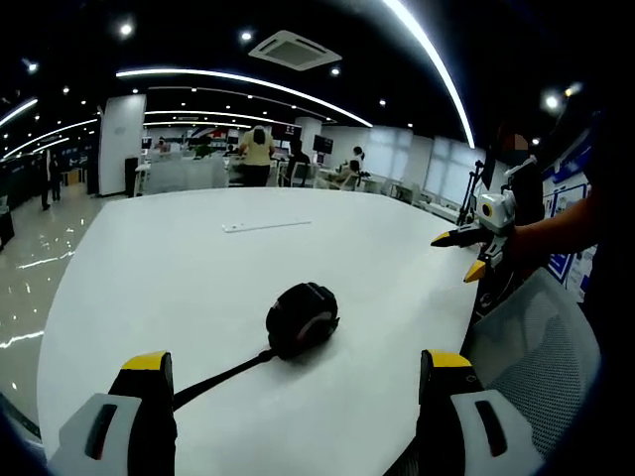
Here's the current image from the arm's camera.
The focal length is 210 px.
The camera sees the spot at pixel 215,166 at a depth of 110.7 cm.
In the comparison between the spot at pixel 197,165 and the spot at pixel 184,414, the closer to the camera is the spot at pixel 184,414.
The z-distance from the camera to the spot at pixel 159,115 is 425.0 cm.
